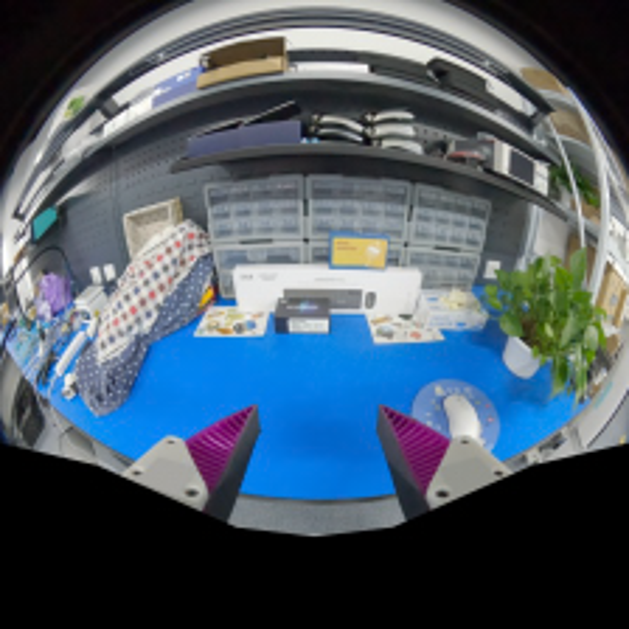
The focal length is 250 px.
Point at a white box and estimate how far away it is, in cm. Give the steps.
Position in the image: (259, 287)
Endpoints: (234, 286), (419, 291)
Size in pixels = √((419 − 234)² + (291 − 286)²) = 185 px
True size ≈ 53.3 cm
Distance from the camera = focal length × true size ÷ size in pixels = 250 × 53.3 ÷ 185 = 72.0 cm
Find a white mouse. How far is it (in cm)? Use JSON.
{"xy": [461, 416], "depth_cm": 39.7}
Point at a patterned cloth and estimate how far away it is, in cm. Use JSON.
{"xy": [158, 270], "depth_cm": 58.0}
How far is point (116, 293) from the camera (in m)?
0.56
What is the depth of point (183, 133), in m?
0.58
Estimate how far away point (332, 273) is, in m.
0.65
